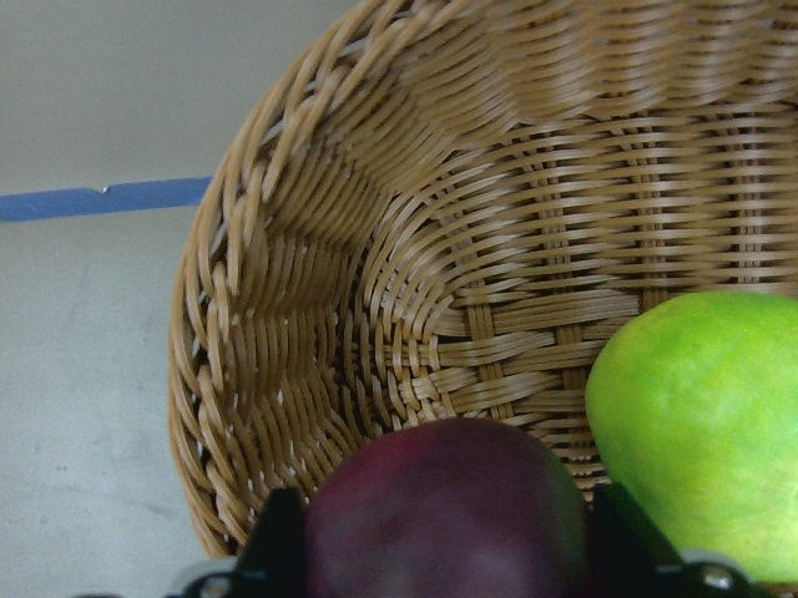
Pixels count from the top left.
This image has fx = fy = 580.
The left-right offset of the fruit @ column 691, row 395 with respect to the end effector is 2.5 in to the right.
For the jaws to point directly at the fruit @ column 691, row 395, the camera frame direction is up.
